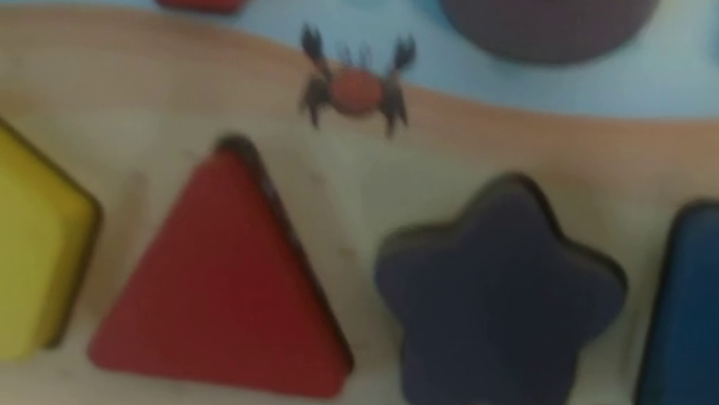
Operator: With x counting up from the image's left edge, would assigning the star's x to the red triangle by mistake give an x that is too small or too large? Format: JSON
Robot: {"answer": "too large"}
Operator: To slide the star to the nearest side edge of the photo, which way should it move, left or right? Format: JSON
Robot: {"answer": "right"}
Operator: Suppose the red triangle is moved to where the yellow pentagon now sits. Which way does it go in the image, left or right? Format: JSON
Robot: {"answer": "left"}
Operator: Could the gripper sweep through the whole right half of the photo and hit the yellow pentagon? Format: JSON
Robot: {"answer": "no"}
